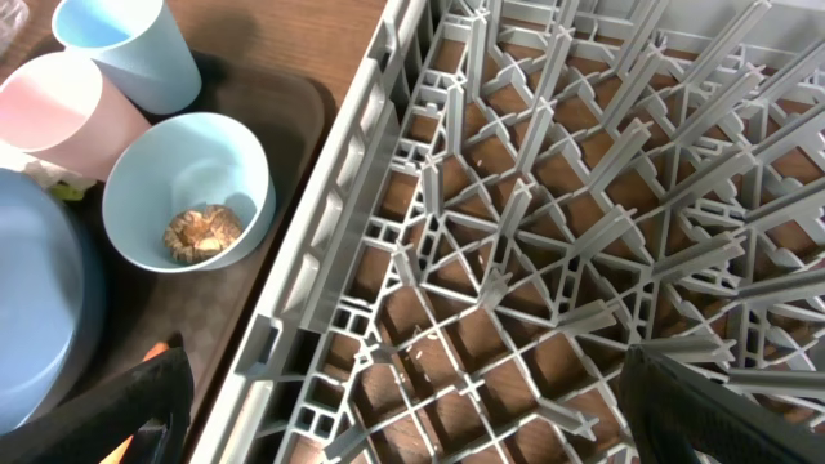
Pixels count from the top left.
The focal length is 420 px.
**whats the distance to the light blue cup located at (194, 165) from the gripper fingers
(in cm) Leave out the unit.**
31.4

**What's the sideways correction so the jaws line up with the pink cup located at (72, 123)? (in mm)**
left by 233

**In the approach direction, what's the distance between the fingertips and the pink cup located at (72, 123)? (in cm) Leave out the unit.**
21.7

